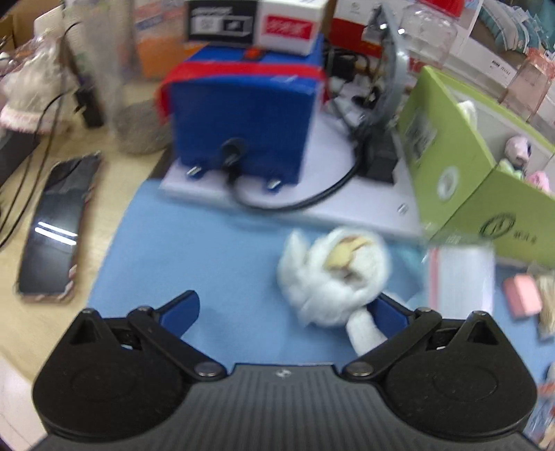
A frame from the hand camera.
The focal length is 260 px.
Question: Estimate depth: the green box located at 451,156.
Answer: Approximately 157 mm

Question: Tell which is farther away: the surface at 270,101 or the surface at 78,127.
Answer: The surface at 78,127

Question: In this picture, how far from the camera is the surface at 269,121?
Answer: Approximately 151 mm

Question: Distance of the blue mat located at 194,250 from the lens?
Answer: Approximately 174 mm

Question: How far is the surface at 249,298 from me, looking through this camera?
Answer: Approximately 162 mm

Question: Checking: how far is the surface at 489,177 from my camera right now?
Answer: Approximately 117 mm

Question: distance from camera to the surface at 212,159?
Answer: Approximately 182 mm

